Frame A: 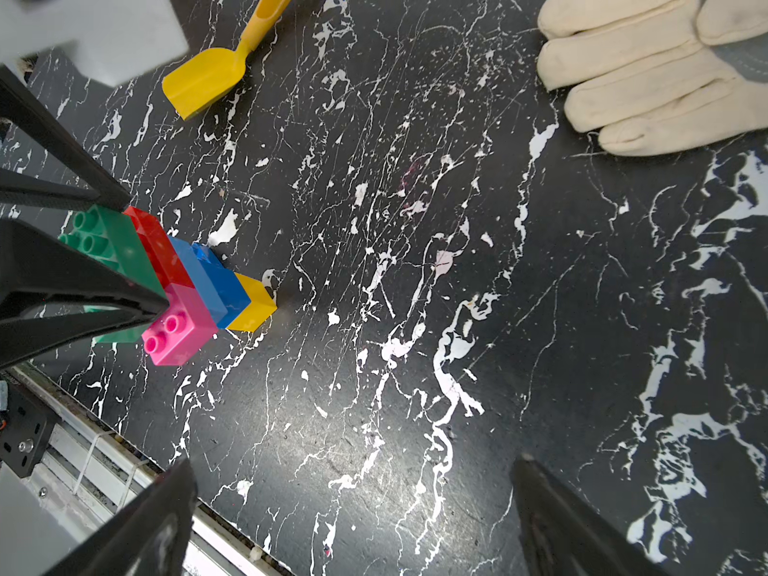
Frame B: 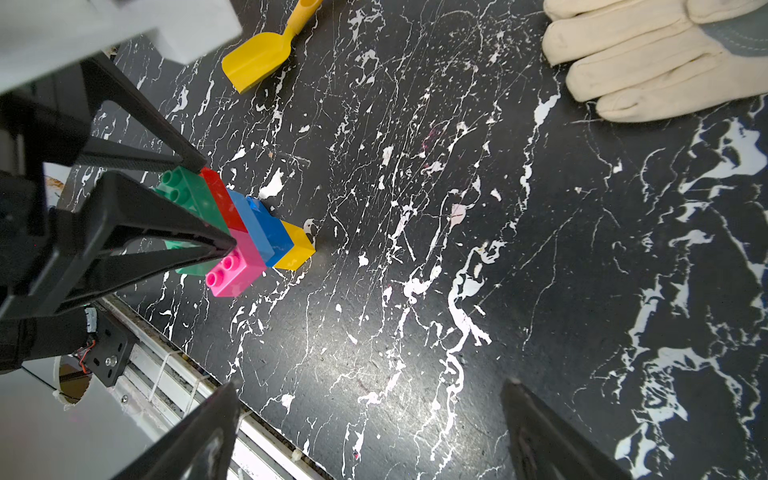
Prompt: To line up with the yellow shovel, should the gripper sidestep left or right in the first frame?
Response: left

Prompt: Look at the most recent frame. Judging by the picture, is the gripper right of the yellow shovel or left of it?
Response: right

